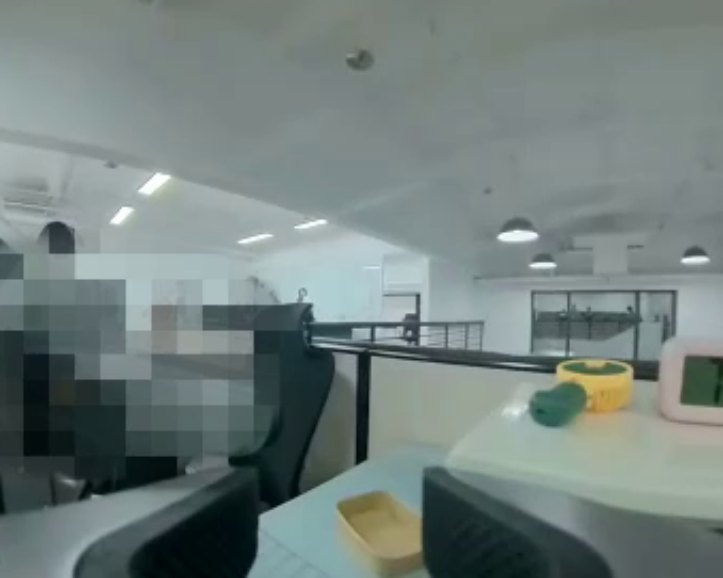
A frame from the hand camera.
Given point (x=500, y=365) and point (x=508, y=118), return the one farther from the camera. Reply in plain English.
Point (x=508, y=118) is the more distant one.

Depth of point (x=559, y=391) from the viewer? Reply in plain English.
About 0.25 m.

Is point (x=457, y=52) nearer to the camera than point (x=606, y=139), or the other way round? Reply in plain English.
The nearer one is point (x=457, y=52).

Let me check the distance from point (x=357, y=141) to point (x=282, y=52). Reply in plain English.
Estimated: 1.24 m.

